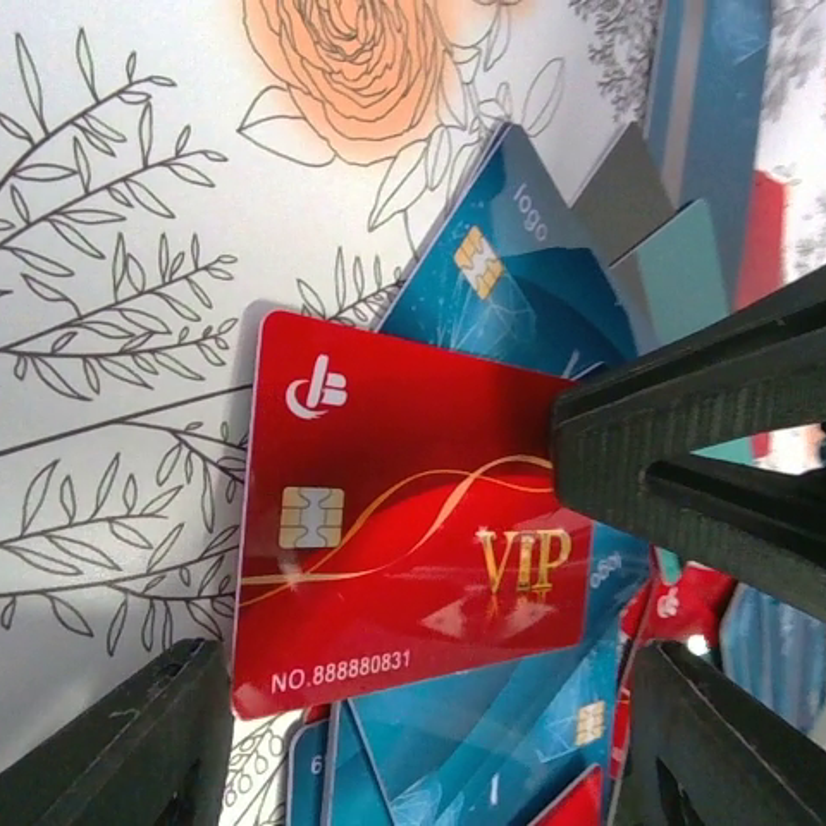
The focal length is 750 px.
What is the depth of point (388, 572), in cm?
11.6
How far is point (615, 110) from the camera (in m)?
0.161
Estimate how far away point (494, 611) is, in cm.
13.5
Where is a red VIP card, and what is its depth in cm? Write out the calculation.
Location: (412, 580)
Opposite edges: (404, 682), (431, 346)
Size in the image = sqrt((431 - 404)**2 + (682 - 346)**2) = 337 px
Physical size ~ 5.4 cm
Depth = focal length * physical size / size in the image = 750 * 5.4 / 337 = 12.0 cm
